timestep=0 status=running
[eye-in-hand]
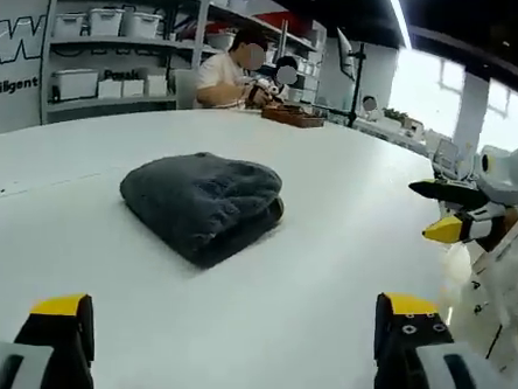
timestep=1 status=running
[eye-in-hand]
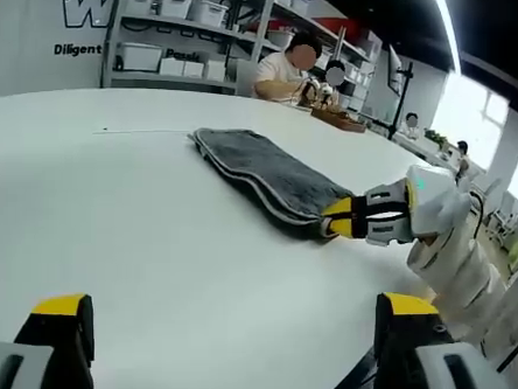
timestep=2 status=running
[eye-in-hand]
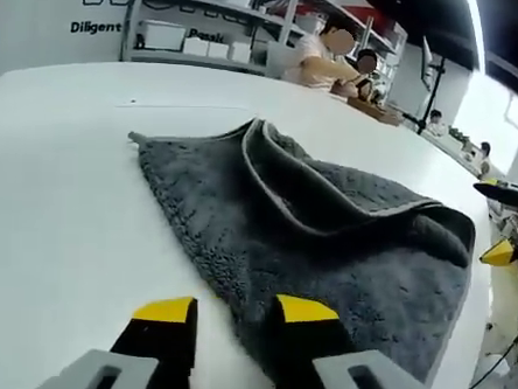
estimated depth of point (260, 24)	2592 millimetres
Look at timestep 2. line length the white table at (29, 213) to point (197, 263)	144 millimetres
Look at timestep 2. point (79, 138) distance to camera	237 millimetres
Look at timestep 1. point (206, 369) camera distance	148 millimetres
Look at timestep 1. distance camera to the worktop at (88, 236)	216 millimetres
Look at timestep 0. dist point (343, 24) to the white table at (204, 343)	6241 millimetres
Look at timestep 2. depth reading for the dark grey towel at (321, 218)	195 millimetres
